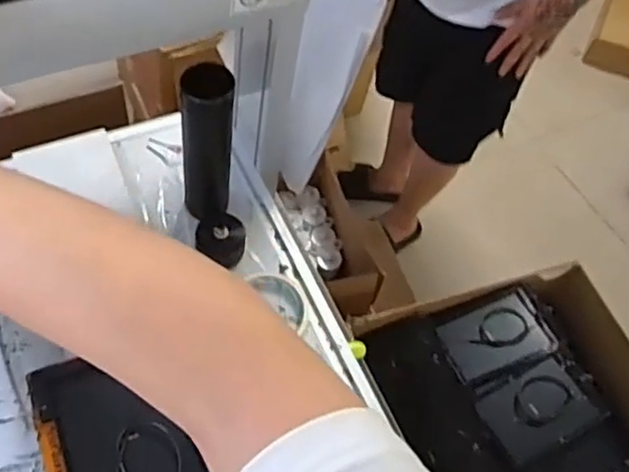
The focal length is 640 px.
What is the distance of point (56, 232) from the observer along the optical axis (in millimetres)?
249

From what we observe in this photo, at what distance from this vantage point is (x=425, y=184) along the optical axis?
1773mm

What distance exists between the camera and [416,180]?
1.784 metres

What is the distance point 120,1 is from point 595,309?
40.06 inches

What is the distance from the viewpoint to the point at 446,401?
1103 mm

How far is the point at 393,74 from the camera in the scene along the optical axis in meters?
1.635

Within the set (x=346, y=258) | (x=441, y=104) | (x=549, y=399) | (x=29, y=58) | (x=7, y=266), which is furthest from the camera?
(x=441, y=104)

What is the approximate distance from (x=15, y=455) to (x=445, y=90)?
3.907 feet

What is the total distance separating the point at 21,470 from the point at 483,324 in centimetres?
80.9

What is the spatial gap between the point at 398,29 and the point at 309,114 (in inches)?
34.88

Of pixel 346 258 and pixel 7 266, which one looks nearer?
pixel 7 266

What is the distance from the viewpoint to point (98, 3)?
1.666 feet

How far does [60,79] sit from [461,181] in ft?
4.915

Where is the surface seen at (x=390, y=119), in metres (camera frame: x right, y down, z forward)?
(0.220, -0.348, 1.945)

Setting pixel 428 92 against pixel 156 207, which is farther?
pixel 428 92

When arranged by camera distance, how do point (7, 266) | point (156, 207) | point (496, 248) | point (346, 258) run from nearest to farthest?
point (7, 266)
point (156, 207)
point (346, 258)
point (496, 248)

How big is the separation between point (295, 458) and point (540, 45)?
119.1 centimetres

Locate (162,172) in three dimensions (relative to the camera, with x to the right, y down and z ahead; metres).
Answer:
(-0.200, -0.083, 0.819)

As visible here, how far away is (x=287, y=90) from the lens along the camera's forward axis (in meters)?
0.717

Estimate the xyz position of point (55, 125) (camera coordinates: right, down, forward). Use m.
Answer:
(-0.532, -0.229, 1.249)

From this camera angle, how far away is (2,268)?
0.245 meters

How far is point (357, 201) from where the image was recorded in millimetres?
2093

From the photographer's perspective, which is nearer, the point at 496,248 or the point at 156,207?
the point at 156,207
